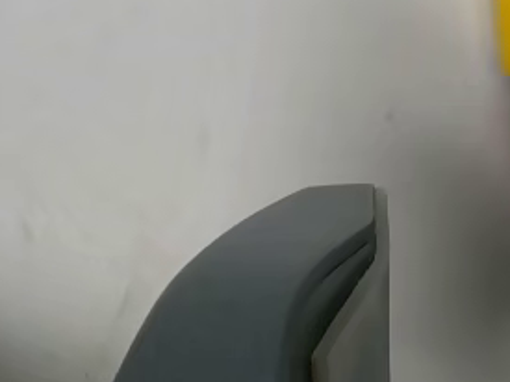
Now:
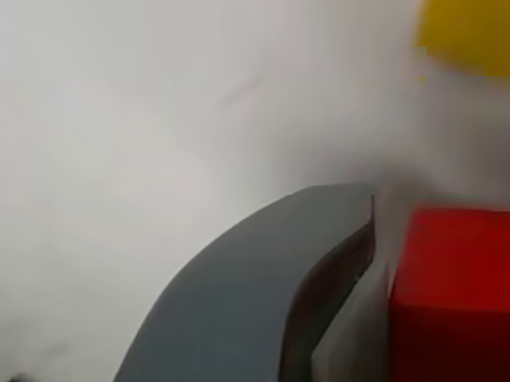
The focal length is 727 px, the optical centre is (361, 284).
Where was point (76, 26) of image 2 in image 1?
[290, 112]
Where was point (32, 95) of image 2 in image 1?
[271, 162]
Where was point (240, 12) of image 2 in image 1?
[381, 70]
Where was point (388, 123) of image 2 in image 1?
[484, 104]
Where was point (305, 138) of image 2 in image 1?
[437, 131]
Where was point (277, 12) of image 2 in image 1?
[402, 63]
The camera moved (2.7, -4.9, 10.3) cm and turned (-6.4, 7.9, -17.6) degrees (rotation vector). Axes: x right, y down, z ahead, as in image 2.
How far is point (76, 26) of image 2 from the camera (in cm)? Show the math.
In image 1: (290, 112)
Lens distortion: small
With the camera's turn undone = (290, 112) rotated by (6.4, -7.9, 17.6) degrees = (256, -10)
Parallax in x = 256 - 76 = 180 px
Pixels from centre = 256 - 361 = -105 px
Depth = (focal length * move right - pixels from centre * move ahead) / parallax = (727 * 2.7 - (-105) * 10.3) / 180 = (1962.9 - (-1081.5)) / 180 = 3044.4 / 180 = 16.9 cm
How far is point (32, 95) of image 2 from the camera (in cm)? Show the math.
In image 1: (271, 162)
Lens distortion: small
With the camera's turn undone = (271, 162) rotated by (6.4, -7.9, 17.6) degrees = (221, 35)
Parallax in x = 221 - 32 = 189 px
Pixels from centre = 221 - 361 = -140 px
Depth = (focal length * move right - pixels from centre * move ahead) / parallax = (727 * 2.7 - (-140) * 10.3) / 189 = (1962.9 - (-1442)) / 189 = 3404.9 / 189 = 18.0 cm
